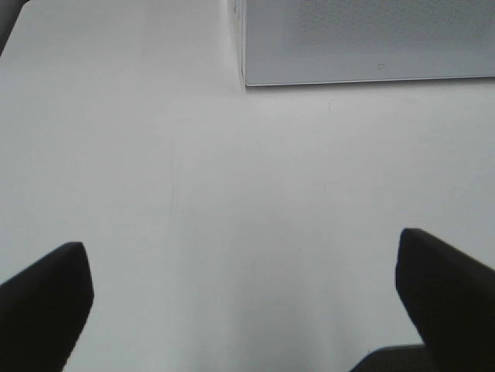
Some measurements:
Measure how far the microwave near x=363, y=39 is from the gripper's fingertips.
~40.7 cm.
